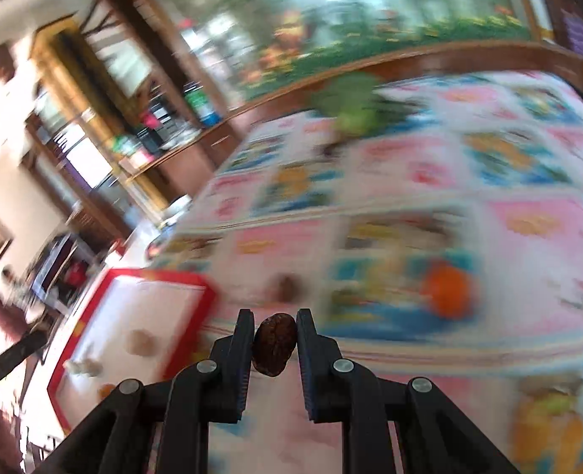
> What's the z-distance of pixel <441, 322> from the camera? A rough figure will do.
Around 14 centimetres
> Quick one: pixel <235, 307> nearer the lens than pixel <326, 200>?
Yes
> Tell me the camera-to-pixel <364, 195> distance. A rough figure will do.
Around 27 centimetres
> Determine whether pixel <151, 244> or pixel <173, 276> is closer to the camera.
Pixel <173, 276>
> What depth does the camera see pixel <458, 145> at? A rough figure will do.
Around 25 centimetres
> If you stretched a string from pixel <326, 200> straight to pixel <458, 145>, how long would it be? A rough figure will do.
Around 18 centimetres
